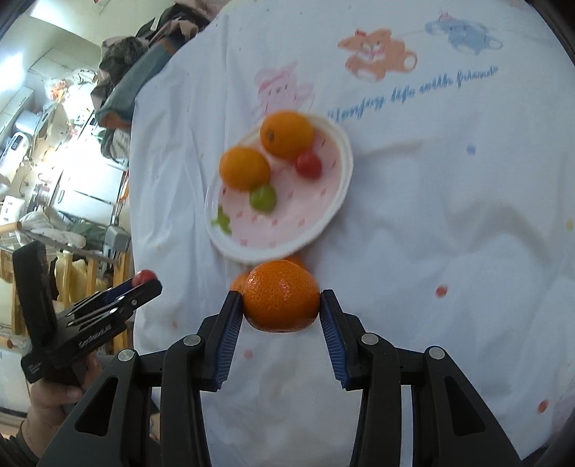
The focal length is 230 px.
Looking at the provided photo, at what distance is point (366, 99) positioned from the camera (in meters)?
0.232

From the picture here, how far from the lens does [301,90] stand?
0.963 ft

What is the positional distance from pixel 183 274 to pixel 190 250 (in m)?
0.035

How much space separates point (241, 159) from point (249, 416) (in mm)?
282

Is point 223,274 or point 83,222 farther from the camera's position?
point 83,222

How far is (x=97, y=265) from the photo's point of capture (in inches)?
46.09

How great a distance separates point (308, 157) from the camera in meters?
0.234

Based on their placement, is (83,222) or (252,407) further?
(83,222)

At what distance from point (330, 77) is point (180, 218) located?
1.009 ft

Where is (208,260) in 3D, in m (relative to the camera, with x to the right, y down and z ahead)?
(-0.100, 0.034, 0.279)

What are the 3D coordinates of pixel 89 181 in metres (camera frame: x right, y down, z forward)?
(-2.105, -0.574, 1.739)

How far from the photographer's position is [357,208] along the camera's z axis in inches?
8.24

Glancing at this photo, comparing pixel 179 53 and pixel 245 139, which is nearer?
pixel 245 139

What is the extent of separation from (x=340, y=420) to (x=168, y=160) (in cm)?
49.8

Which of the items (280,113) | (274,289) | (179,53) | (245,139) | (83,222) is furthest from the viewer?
(83,222)

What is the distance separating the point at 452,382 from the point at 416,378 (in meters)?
0.015

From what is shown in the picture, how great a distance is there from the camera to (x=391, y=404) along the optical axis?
4.4 cm

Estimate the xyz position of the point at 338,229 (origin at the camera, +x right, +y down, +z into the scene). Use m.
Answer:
(0.048, -0.004, 0.216)

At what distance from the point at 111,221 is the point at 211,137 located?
2.329m

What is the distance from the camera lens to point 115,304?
15.2cm

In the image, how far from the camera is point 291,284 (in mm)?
111

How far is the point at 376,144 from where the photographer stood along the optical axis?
0.698 ft

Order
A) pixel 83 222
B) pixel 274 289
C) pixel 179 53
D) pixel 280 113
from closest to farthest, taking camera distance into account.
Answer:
pixel 274 289, pixel 280 113, pixel 179 53, pixel 83 222
